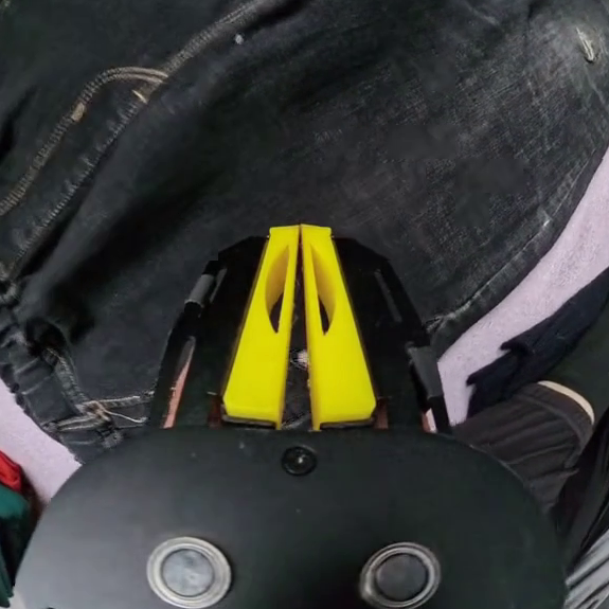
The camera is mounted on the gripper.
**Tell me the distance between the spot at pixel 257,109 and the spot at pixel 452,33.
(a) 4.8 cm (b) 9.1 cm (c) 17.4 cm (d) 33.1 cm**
c

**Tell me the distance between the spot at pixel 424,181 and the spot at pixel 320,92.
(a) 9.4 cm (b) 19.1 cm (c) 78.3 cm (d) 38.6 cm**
a

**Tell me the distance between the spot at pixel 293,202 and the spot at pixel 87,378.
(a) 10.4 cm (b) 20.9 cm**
b

